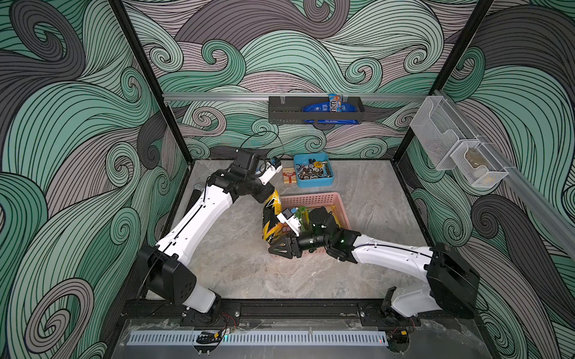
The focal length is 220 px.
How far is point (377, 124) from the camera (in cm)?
111.4
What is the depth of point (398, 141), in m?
1.18
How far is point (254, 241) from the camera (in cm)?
92.7
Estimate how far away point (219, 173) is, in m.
0.55
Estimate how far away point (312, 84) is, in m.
0.95
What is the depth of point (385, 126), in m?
1.12
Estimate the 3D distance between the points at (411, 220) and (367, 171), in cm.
32.5
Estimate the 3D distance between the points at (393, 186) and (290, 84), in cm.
72.4
